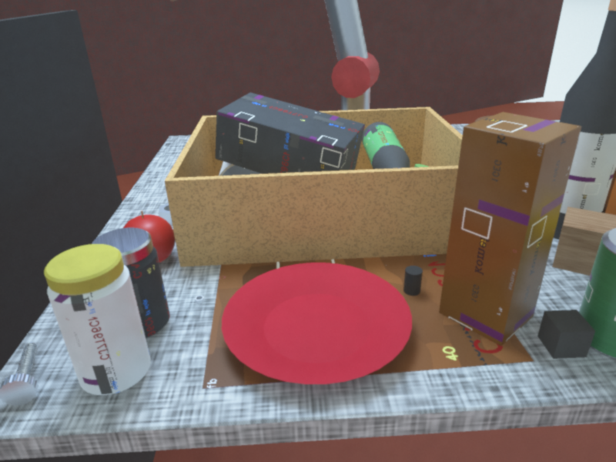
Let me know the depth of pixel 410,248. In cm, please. 61.1 cm
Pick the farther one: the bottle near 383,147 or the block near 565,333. the bottle
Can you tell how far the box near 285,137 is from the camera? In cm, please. 58.5 cm
